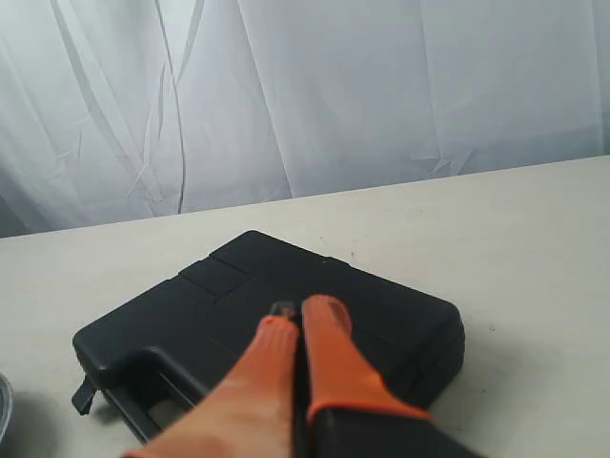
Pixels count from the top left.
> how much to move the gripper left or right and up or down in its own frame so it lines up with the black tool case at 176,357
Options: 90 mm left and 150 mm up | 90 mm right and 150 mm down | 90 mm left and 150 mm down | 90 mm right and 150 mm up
90 mm left and 150 mm down
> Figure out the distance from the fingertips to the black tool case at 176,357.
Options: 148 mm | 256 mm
256 mm
